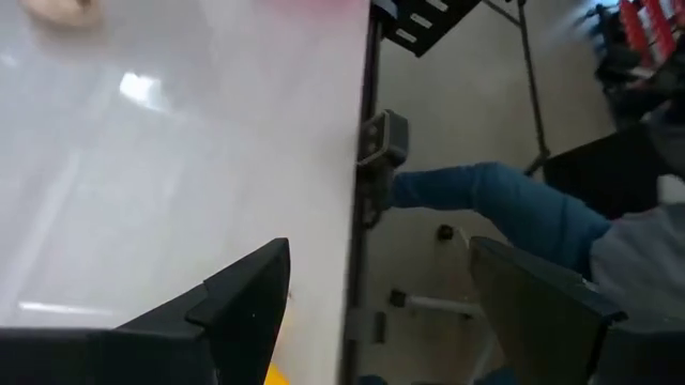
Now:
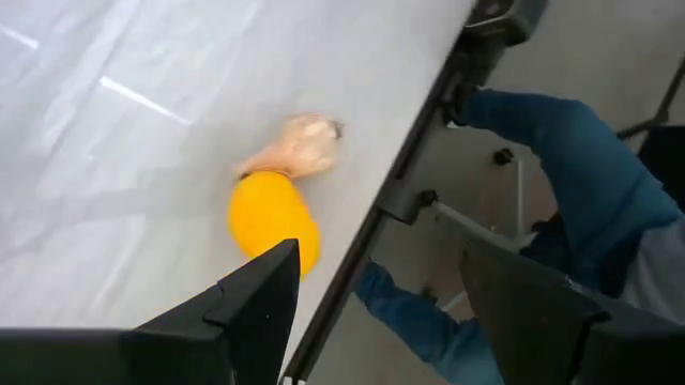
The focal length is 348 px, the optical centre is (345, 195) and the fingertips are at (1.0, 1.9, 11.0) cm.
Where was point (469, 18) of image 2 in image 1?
[358, 156]
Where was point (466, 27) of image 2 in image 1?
[358, 163]
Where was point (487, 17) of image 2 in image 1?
[370, 153]
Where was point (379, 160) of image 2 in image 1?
[332, 296]
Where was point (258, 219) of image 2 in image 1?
out of view
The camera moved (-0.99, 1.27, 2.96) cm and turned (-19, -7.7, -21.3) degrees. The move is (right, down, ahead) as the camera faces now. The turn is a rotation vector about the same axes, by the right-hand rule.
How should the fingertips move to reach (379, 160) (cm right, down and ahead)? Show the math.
Same point in image 1: (332, 296)
Lens distortion: small
Without the rotation = (332, 296) rotated by (19, 7.7, 21.3) degrees = (364, 178)
Shift in y = 178 − 160 = 18 px
Pixels from centre = 178 − 195 = -17 px
Depth = (focal length × move down − pixels from centre × move ahead) ÷ shift = (348 × 1.27 − (-17) × 2.96) ÷ 18 = (441.96 − (-50.32)) ÷ 18 = 492.28 ÷ 18 = 27.3 cm
Right of the camera = (x − centre x) × depth ÷ focal length = (379 − 345) × 27.3 ÷ 348 = 2.7 cm
Down from the camera = (y − centre y) × depth ÷ focal length = (160 − 195) × 27.3 ÷ 348 = -2.7 cm
Offset = (right, down, depth) − fingertips = (2.7, -2.7, 27.3) − (1.0, 1.9, 11.0) = (1.7, -4.6, 16.3) cm
Between the fingers? no
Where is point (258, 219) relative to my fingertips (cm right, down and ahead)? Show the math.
Same point in image 1: out of view, so can't triangulate
Estimated depth ≈ 19.8 cm
Right of the camera = (x − centre x) × depth ÷ focal length = (258 − 345) × 19.8 ÷ 348 = -5.0 cm
Down from the camera = (y − centre y) × depth ÷ focal length = (219 − 195) × 19.8 ÷ 348 = 1.4 cm
Offset = (right, down, depth) − fingertips = (-5.0, 1.4, 19.8) − (1.0, 1.9, 11.0) = (-6.0, -0.5, 8.8) cm
Between the fingers? no
